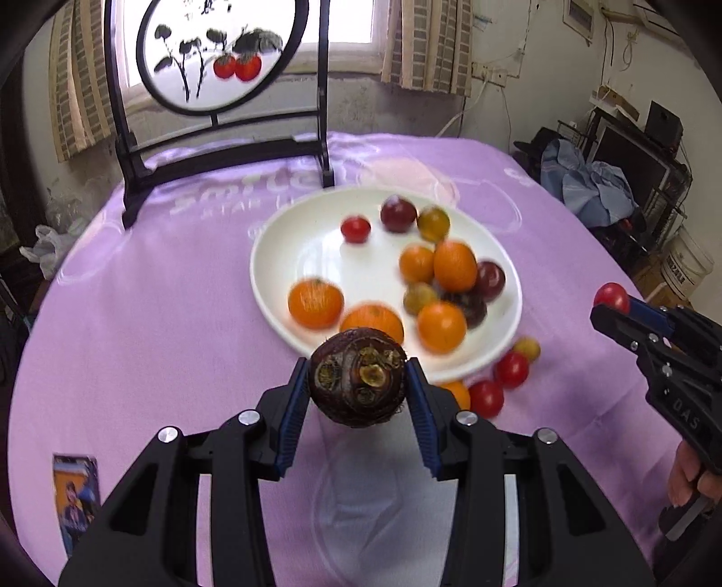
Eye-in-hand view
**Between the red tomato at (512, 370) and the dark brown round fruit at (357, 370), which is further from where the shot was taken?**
The red tomato

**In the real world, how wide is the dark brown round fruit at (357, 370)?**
About 3.7 centimeters

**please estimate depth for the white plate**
About 28.1 centimeters

